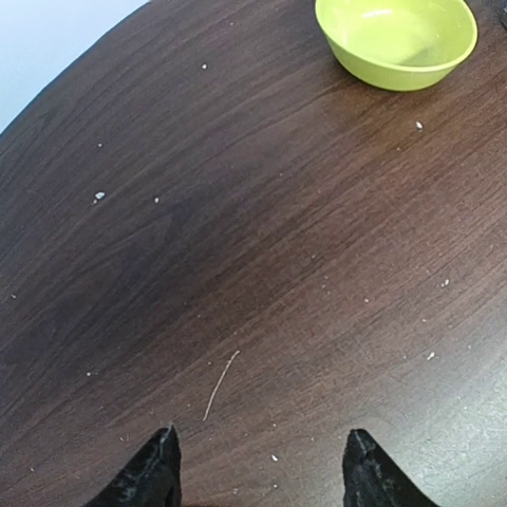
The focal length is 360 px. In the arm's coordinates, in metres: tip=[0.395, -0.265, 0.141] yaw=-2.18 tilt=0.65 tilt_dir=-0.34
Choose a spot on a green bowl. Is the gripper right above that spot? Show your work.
Green bowl: pixel (397, 37)
Going straight down, the gripper lands at: (300, 386)
Offset right in the picture ~ 0.090 m
Offset up in the picture ~ 0.255 m
Picture right, in the arm's axes = (cos(yaw), sin(yaw)) = (cos(-2.18), sin(-2.18)) = (-0.572, -0.820)
Picture up, in the arm's axes = (-sin(yaw), cos(yaw)) = (0.820, -0.572)
Move = offset right * picture right + offset up * picture up = 0.090 * (-0.572, -0.820) + 0.255 * (0.820, -0.572) = (0.158, -0.220) m
New position = tip + move = (0.395, -0.265) + (0.158, -0.220) = (0.553, -0.485) m
Length of the move = sqrt(0.158**2 + (-0.220)**2) = 0.271 m
Lined up (within 0.02 m)? 0.271 >= 0.02, so no
